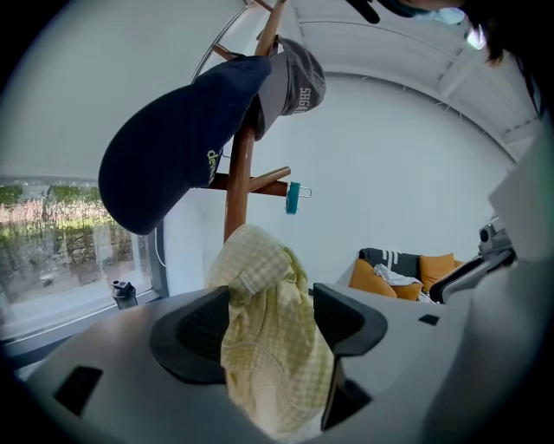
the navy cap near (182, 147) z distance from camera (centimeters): 8
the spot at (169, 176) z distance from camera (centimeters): 9
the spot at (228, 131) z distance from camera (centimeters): 10
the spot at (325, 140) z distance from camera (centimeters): 114
